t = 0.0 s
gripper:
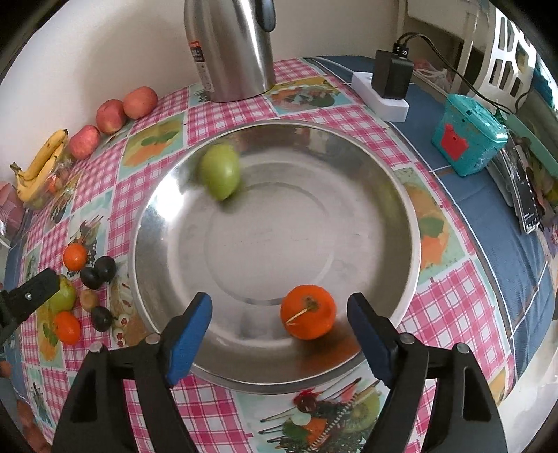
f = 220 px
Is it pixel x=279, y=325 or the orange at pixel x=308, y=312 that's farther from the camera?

pixel x=279, y=325

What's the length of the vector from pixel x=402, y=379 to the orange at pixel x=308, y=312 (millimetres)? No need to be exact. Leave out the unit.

76

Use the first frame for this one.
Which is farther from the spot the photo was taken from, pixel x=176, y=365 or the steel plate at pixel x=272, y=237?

steel plate at pixel x=272, y=237

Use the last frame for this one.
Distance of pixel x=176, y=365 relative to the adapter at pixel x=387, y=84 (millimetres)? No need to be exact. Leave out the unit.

330

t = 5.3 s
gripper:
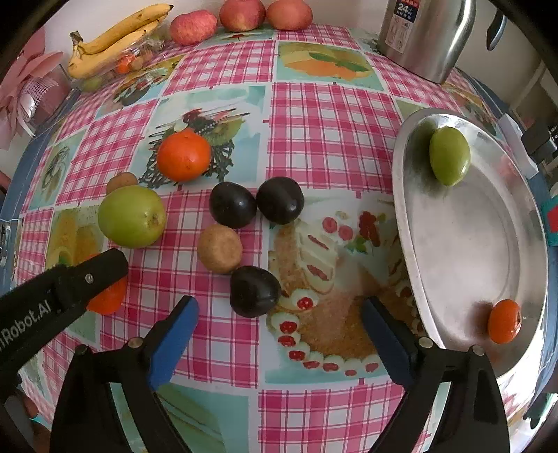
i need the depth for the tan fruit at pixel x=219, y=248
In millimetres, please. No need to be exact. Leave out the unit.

103

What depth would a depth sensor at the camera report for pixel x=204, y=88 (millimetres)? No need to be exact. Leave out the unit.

168

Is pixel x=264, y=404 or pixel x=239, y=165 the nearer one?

pixel x=264, y=404

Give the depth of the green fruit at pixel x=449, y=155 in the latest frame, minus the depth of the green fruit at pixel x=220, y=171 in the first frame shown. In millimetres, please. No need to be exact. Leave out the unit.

-67

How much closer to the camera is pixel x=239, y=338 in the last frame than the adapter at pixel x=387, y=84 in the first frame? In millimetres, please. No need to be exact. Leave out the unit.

83

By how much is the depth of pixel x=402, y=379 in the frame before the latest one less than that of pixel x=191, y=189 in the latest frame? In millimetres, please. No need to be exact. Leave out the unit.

89

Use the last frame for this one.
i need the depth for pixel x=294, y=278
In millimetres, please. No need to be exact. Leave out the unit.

120

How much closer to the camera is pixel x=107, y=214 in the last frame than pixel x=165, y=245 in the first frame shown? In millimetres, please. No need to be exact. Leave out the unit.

79

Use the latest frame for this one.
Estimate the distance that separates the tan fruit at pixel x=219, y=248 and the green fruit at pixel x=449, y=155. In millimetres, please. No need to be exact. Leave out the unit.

172

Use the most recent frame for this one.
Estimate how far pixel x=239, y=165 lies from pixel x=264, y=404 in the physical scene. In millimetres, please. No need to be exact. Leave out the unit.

156

